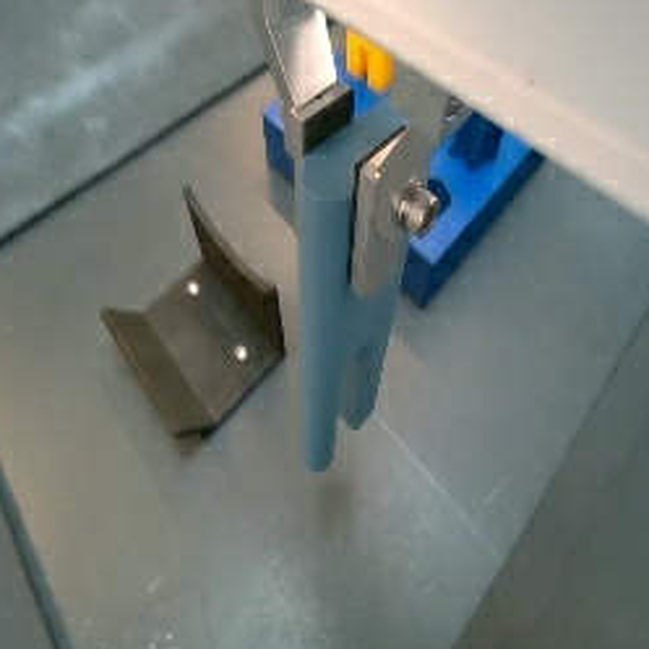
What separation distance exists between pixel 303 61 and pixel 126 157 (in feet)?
1.430

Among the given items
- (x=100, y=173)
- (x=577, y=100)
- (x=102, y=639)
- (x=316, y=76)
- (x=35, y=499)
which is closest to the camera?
(x=577, y=100)

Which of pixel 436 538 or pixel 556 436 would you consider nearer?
pixel 436 538

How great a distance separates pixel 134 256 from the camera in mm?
418

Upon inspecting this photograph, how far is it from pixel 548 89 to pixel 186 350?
1.111 ft

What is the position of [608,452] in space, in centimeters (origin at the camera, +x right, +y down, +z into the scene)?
(20.7, 7.0, 29.7)

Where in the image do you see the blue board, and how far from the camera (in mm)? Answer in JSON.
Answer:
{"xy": [462, 201], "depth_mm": 373}

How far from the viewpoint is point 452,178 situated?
38.7cm

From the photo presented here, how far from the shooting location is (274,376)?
0.356 metres

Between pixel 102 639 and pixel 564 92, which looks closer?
pixel 564 92

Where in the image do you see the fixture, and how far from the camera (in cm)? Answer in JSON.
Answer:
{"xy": [188, 332], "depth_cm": 36.9}

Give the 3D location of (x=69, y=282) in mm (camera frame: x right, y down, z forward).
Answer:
(-258, -32, 405)

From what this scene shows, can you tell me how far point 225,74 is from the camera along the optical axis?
0.531m

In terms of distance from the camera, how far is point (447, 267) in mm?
377

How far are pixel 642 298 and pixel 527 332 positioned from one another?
11.9cm

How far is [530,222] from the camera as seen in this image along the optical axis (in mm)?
430

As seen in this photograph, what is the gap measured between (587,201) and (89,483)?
0.524 meters

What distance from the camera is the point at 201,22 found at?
51.5 centimetres

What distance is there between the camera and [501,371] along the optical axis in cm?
35.5
